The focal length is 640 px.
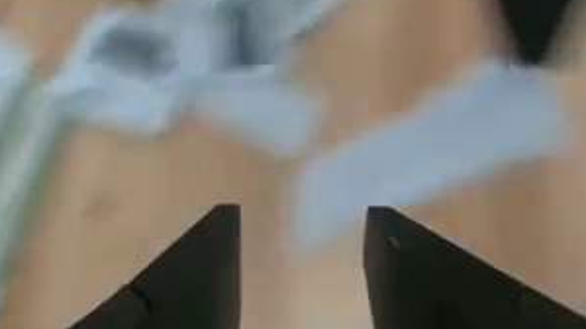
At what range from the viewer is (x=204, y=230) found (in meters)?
0.095

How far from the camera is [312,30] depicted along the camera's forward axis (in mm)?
300

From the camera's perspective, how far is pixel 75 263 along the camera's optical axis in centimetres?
24.7

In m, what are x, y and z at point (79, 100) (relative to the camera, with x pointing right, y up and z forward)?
(-0.093, 0.028, 0.267)

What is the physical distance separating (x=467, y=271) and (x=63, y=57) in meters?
0.234

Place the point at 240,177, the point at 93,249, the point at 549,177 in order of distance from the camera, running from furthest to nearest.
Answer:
the point at 549,177 > the point at 240,177 > the point at 93,249

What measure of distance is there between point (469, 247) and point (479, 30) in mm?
110

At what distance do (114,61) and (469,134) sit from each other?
0.165m

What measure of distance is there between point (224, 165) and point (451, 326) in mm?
203

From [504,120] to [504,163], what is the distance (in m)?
0.022

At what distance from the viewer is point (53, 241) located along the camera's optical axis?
0.813 ft

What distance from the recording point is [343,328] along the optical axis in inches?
10.22

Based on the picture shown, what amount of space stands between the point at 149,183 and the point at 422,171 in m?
0.119

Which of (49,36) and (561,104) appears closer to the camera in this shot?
(49,36)

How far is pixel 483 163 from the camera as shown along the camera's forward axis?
0.294 meters

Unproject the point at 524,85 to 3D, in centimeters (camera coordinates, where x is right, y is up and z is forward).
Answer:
(11.1, 3.9, 31.2)

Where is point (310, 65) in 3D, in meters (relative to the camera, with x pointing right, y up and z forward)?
(0.008, 0.046, 0.294)

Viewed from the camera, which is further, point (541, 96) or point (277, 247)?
point (541, 96)

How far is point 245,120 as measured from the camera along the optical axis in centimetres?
27.9

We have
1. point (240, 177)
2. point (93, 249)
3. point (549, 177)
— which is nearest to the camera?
point (93, 249)

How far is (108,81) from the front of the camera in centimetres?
27.2

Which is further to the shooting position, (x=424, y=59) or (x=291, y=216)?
(x=424, y=59)

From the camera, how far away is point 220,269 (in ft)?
0.267
